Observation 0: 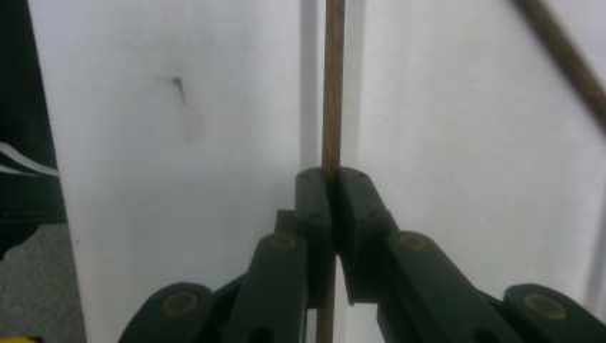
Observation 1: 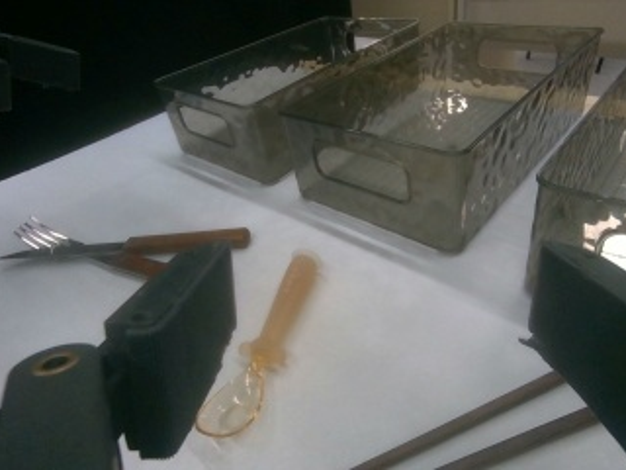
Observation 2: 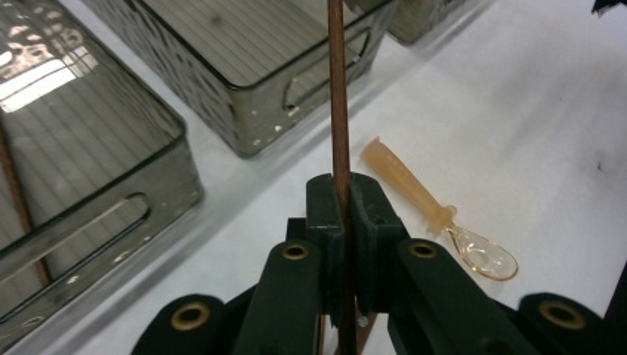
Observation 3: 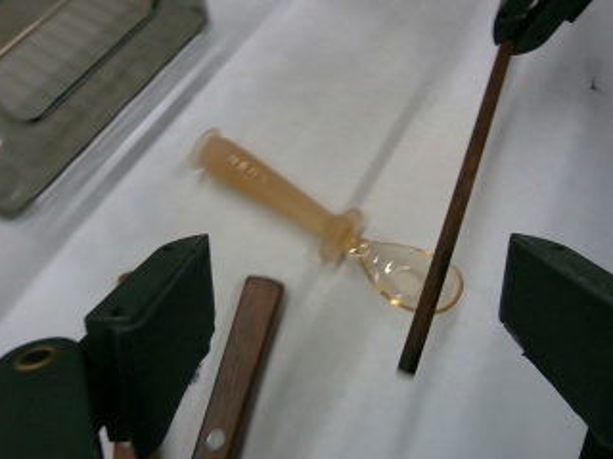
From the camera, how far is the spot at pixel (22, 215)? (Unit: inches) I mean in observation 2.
7.6 inches.
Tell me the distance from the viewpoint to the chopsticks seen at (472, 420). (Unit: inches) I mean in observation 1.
7.5 inches.
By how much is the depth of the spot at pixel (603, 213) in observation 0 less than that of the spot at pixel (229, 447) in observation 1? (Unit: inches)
2.8 inches.
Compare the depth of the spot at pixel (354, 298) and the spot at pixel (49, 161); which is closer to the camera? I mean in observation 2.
The spot at pixel (354, 298).
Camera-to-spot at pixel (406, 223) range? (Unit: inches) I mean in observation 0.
5.0 inches.
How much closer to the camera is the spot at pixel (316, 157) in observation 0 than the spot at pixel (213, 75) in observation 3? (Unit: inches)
4.0 inches.
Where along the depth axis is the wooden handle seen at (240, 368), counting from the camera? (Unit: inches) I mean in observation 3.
6.1 inches.
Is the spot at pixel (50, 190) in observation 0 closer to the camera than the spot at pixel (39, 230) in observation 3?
No.
